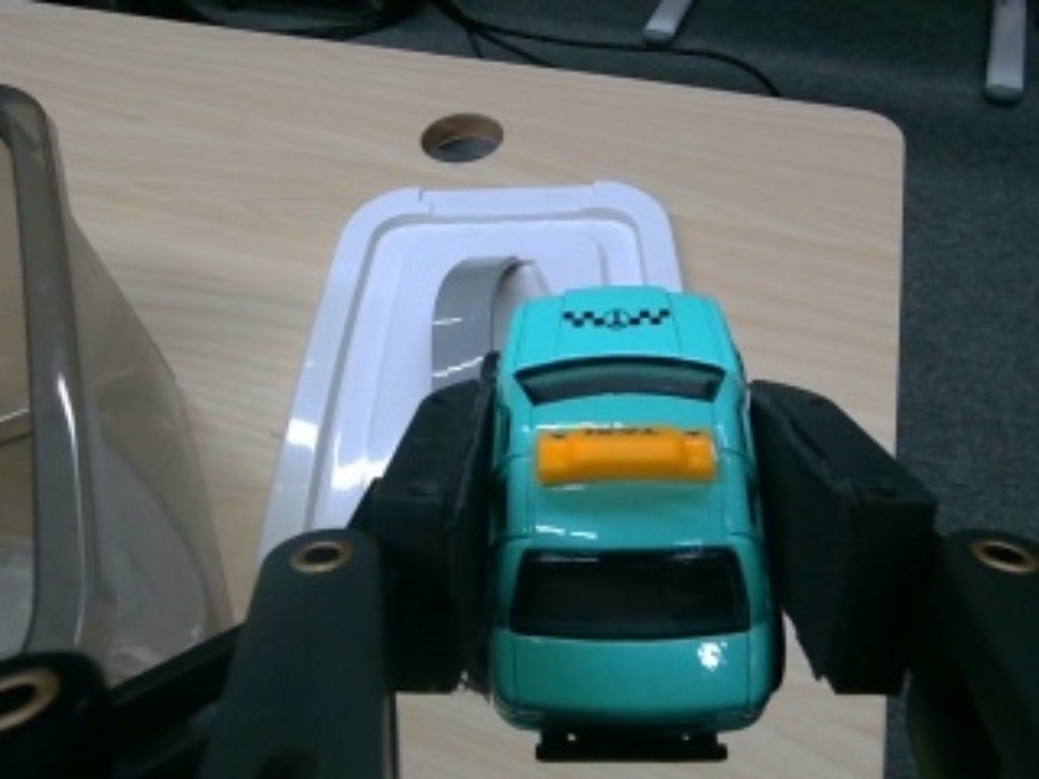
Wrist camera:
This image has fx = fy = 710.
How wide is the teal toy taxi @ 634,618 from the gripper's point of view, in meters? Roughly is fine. 0.03 m
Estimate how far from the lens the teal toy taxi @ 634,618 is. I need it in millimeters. 79 mm
